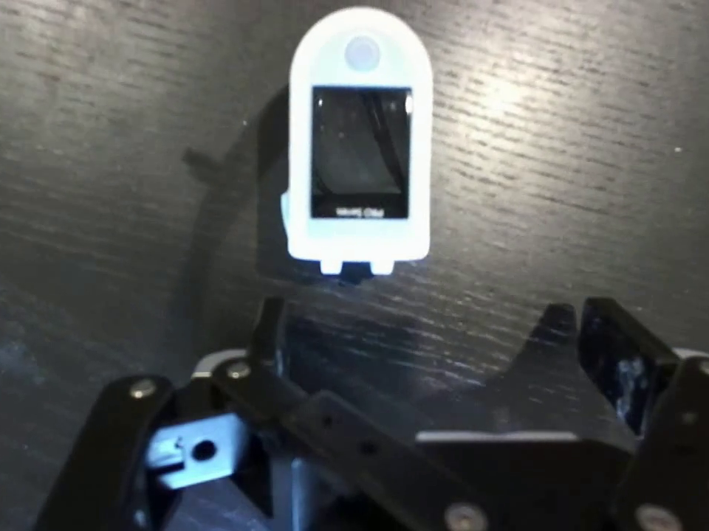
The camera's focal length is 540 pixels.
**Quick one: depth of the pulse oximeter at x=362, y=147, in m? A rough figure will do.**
Roughly 0.13 m.

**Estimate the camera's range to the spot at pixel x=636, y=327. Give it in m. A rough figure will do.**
Roughly 0.14 m.

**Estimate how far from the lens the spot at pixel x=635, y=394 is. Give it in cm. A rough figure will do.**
Roughly 14 cm.

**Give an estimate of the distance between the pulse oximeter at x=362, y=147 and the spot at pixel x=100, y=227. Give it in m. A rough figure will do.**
Roughly 0.09 m.

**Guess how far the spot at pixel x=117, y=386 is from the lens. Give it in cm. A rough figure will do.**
Roughly 11 cm.

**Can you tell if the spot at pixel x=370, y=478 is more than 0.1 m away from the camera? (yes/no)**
No.

